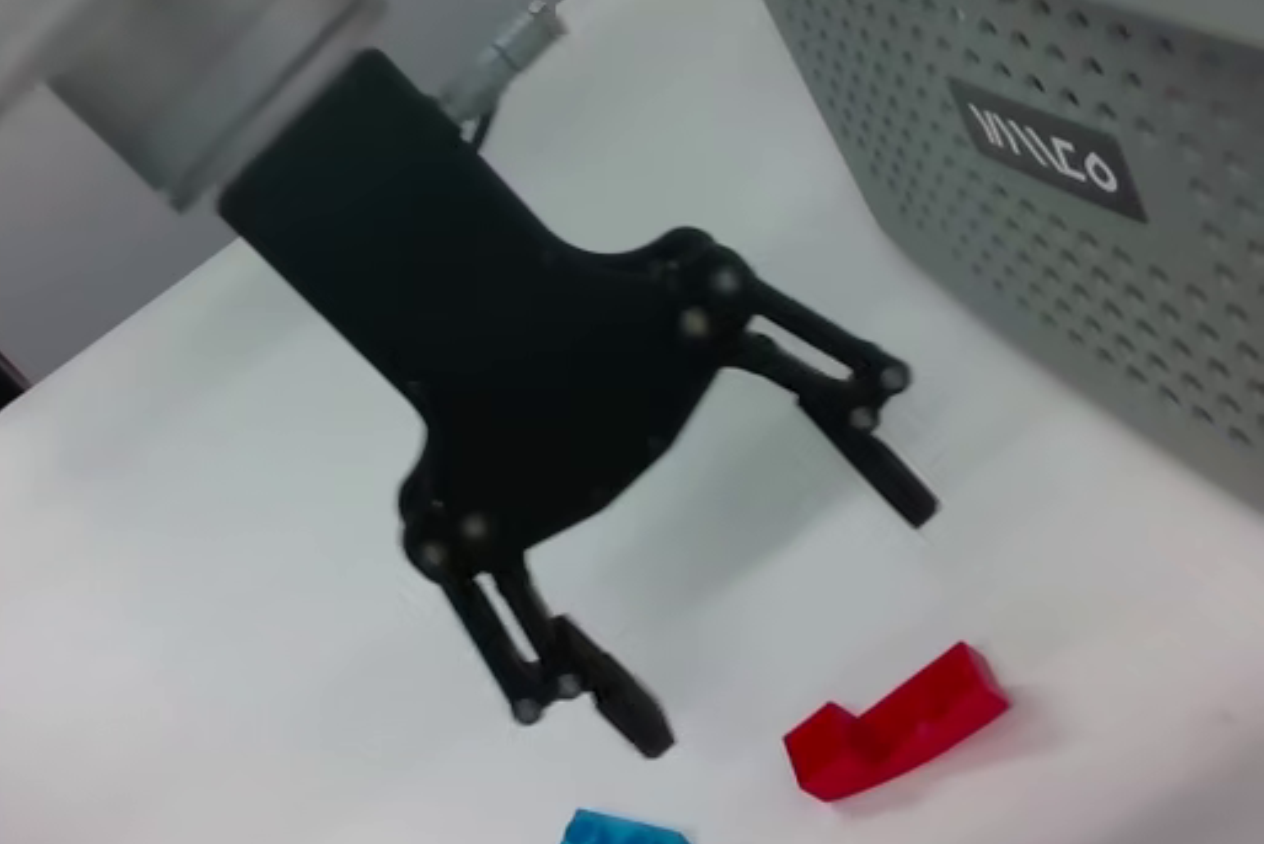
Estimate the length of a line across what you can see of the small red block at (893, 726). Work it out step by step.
Real span ≈ 5.0 cm
Edges: (794, 773), (995, 680)
Apparent span = sqrt((995 - 794)^2 + (773 - 680)^2) = 221 px
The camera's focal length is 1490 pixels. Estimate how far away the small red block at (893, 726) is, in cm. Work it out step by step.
Depth = focal length * real span / apparent span = 1490 * 5.0 / 221 = 33.7 cm
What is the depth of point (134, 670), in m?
0.523
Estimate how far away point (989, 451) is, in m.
0.394
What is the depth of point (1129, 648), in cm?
33.4
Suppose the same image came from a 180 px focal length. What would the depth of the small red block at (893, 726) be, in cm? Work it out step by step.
Depth = focal length * real span / apparent span = 180 * 5.0 / 221 = 4.1 cm
